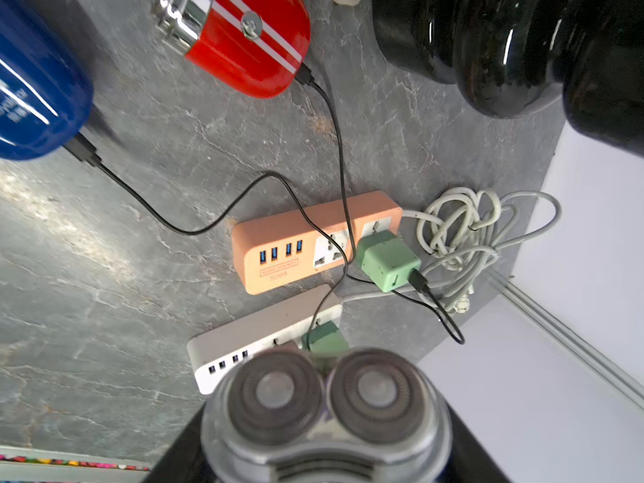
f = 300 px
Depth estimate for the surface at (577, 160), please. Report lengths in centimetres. 47.9
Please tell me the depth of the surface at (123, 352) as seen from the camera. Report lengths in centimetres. 24.7
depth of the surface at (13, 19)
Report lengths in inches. 4.0
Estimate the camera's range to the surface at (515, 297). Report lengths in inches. 31.7
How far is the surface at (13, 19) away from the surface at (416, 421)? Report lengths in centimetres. 17.3
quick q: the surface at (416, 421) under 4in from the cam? yes
